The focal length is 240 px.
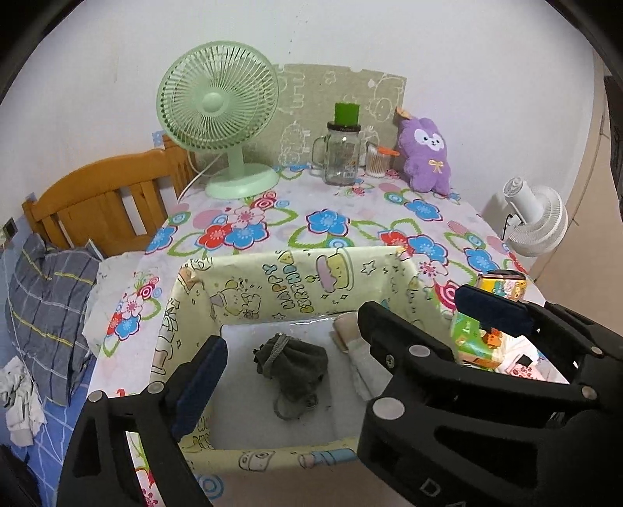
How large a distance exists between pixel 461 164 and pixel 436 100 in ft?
0.779

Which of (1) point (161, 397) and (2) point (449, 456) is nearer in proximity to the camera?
(2) point (449, 456)

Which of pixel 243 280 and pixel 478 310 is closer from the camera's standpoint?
pixel 478 310

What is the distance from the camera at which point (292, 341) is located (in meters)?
0.200

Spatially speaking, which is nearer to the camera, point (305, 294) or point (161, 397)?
point (161, 397)

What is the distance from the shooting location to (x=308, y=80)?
44.6cm

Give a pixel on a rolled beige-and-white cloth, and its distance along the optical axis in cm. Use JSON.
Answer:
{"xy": [358, 351], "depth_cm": 21.2}

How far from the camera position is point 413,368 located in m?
0.064

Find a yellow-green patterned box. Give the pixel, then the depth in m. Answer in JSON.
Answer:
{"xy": [296, 285], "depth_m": 0.212}

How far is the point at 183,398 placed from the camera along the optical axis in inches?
2.65

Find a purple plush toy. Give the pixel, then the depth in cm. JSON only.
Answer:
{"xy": [426, 156], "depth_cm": 48.5}

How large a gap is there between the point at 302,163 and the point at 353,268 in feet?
1.645

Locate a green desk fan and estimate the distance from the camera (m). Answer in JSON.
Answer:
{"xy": [222, 125], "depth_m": 0.323}

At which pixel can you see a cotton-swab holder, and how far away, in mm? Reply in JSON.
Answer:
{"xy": [378, 160], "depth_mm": 532}

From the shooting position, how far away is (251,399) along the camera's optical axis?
0.619 ft

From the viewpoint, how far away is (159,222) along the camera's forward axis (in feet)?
2.078

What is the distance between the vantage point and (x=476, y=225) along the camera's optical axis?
435mm

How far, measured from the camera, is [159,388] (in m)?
0.069

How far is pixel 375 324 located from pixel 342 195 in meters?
0.421

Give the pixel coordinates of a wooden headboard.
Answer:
(105, 195)

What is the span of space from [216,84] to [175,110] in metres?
0.087

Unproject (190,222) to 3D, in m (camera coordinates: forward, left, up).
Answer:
(0.402, 0.233, 0.096)

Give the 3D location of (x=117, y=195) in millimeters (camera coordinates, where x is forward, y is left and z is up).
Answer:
(541, 625, 246)
